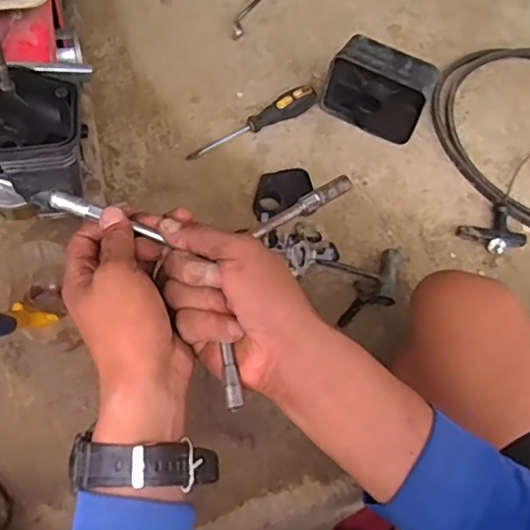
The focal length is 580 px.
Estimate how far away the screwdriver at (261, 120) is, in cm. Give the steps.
Edges: (186, 156), (316, 91)
Actual span across the view ≈ 19.9 cm
Span in the image = √((316 − 186)² + (156 − 91)²) = 145 px
Depth = focal length × actual span ÷ span in the image = 580 × 19.9 ÷ 145 = 79.6 cm
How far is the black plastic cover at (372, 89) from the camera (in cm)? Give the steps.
Edges: (328, 67), (424, 107)
Actual span across the view ≈ 14.0 cm
Span in the image = √((424 − 328)² + (107 − 67)²) = 104 px
Depth = focal length × actual span ÷ span in the image = 580 × 14.0 ÷ 104 = 78.1 cm
